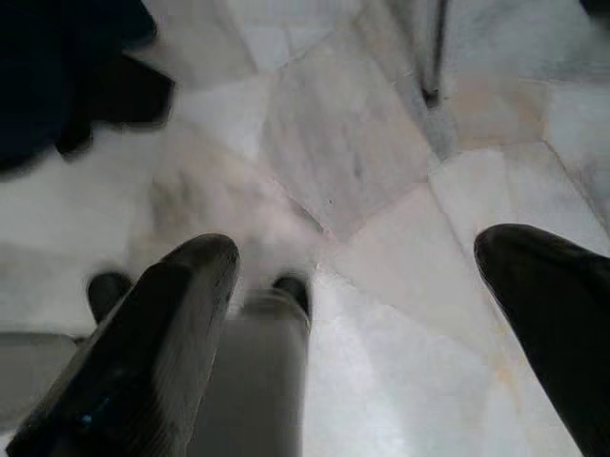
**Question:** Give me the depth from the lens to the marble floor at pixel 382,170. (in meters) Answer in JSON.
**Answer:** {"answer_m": 0.648}

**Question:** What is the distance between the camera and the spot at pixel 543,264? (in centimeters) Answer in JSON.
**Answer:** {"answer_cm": 7.7}

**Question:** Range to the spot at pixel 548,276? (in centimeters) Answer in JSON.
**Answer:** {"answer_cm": 7.6}

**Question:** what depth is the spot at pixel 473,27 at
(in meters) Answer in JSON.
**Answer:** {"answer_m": 0.664}

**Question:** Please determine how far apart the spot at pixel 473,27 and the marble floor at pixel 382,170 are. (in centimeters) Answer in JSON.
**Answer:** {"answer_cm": 29.9}

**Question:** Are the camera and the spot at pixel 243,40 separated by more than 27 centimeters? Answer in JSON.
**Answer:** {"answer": true}

